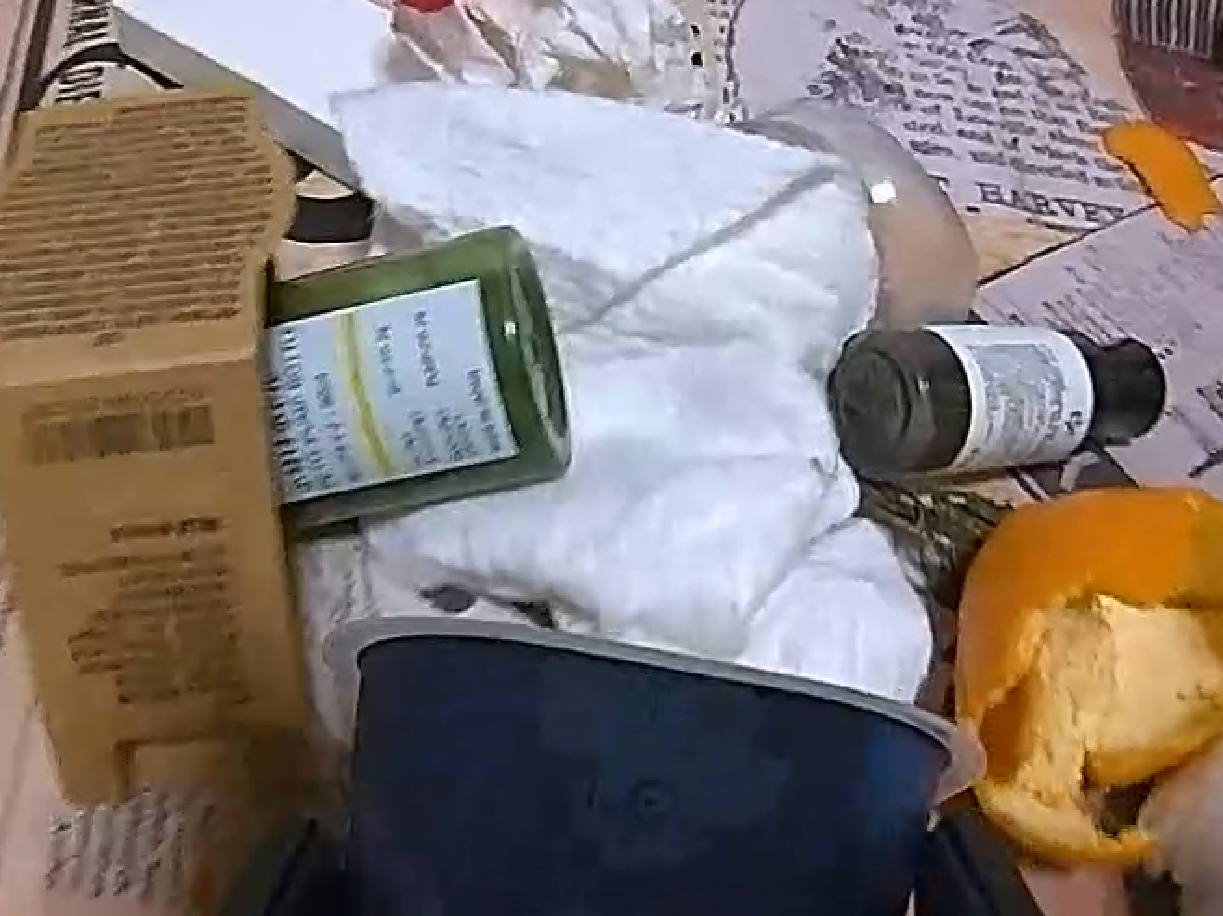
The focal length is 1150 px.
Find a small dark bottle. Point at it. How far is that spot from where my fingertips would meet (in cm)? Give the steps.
Where the fingertips would meet: at (630, 850), depth ≈ 13.1 cm
Small dark bottle: at (924, 396), depth ≈ 19.0 cm
Ahead = object depth - fingertip depth = 19.0 - 13.1 = 5.9 cm
Right of the fingertips ≈ 5.0 cm
Down from the fingertips ≈ -6.1 cm
Distance = √(ahead² + right² + down²) = √(5.9² + 5.0² + (-6.1)²) = 9.8 cm
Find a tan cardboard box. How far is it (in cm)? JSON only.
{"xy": [129, 229], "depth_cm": 14.0}
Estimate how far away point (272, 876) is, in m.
0.10
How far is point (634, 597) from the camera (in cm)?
16.7
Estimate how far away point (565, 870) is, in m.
0.10
